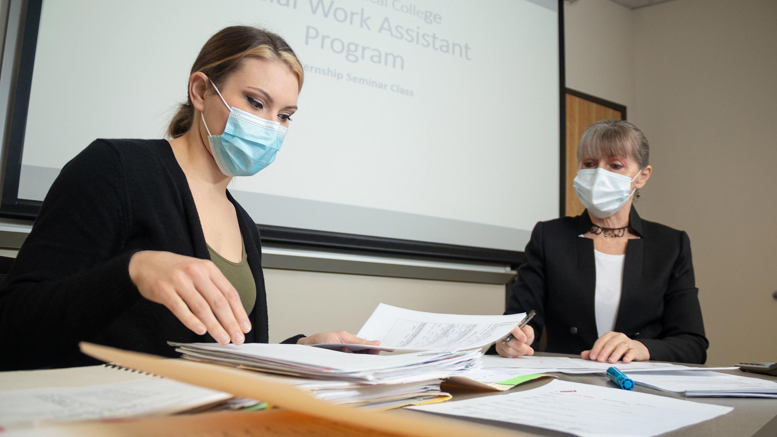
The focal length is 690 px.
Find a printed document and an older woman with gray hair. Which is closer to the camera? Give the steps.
Printed document: pixel (431, 329), depth ≈ 88.3 cm
Older woman with gray hair: pixel (610, 267), depth ≈ 142.0 cm
Compare the depths: 88.3 < 142.0
Closer to the camera: printed document
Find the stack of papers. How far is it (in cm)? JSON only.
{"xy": [334, 361], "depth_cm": 60.4}
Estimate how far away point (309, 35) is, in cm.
172.2
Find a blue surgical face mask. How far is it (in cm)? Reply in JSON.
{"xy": [245, 141], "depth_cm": 106.7}
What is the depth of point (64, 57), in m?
1.40
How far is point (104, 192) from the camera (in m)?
0.86
